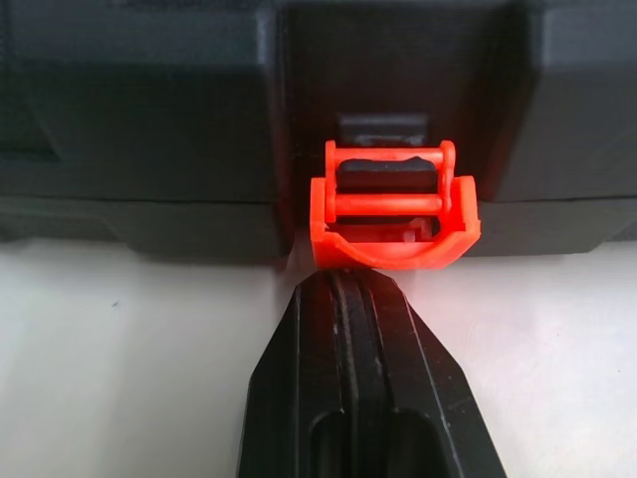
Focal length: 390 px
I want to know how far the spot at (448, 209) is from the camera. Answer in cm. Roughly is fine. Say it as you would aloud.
seven centimetres
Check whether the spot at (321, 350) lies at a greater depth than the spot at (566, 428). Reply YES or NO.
NO
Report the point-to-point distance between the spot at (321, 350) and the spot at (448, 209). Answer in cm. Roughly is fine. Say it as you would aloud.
three centimetres
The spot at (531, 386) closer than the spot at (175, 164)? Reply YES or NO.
NO
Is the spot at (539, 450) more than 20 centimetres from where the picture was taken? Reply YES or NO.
NO
